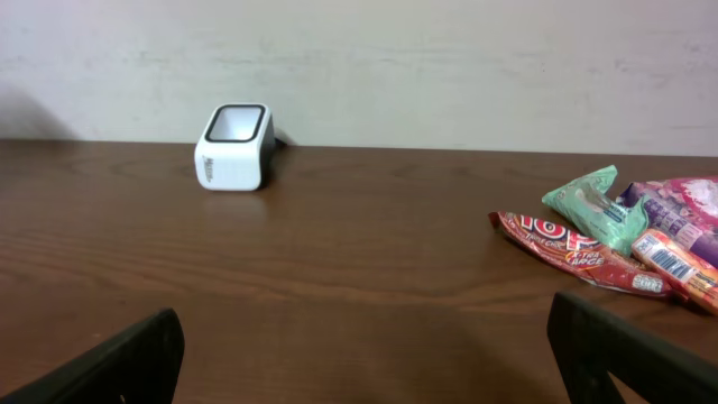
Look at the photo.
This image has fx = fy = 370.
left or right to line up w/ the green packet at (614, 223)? Right.
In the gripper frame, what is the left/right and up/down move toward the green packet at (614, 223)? Right by 25.8 centimetres, down by 10.1 centimetres.
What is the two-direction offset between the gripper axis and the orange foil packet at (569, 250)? Right by 20.8 centimetres, down by 12.1 centimetres.
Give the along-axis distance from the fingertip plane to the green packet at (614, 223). 25.1 centimetres.
